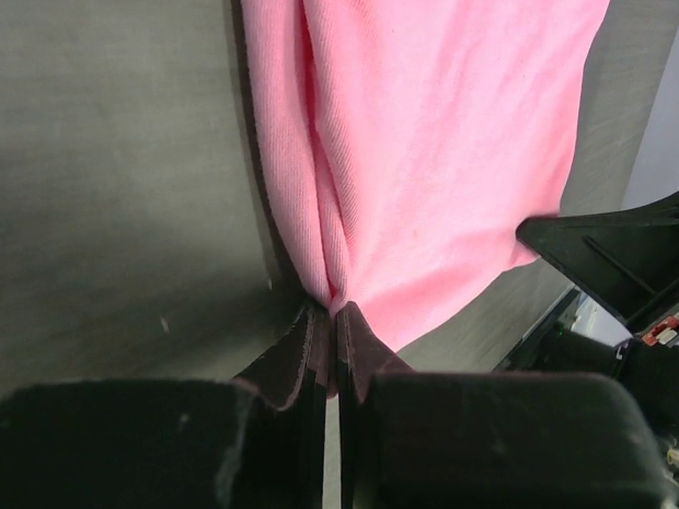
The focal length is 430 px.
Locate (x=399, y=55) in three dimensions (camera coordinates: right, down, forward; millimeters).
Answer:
(18, -61, 132)

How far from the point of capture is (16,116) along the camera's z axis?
0.247ft

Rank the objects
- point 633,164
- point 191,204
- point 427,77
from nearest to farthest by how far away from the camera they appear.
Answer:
point 191,204 → point 427,77 → point 633,164

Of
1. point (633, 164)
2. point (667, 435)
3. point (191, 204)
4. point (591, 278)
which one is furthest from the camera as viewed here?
point (633, 164)

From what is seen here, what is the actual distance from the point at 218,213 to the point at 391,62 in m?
0.07

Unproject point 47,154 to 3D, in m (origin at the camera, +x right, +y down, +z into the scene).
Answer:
(-0.055, -0.019, 0.080)

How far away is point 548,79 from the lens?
0.698 ft

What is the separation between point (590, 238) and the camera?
25.2 cm

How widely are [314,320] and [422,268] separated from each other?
7.1 centimetres

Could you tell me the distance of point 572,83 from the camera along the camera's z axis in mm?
231

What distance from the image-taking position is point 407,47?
0.13 m

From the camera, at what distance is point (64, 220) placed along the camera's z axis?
86 mm

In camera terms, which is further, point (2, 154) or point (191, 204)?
point (191, 204)

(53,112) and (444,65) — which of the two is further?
(444,65)

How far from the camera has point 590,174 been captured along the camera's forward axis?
39.9cm

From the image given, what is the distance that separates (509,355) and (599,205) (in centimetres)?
21.9

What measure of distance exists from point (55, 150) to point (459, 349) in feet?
0.83

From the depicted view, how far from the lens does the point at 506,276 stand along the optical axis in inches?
12.00

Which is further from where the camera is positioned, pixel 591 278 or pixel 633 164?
pixel 633 164

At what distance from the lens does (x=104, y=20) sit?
8.0 centimetres

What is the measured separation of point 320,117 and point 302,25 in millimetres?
22

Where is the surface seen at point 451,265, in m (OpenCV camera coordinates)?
(0.051, 0.005, 0.194)

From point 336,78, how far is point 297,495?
0.313ft
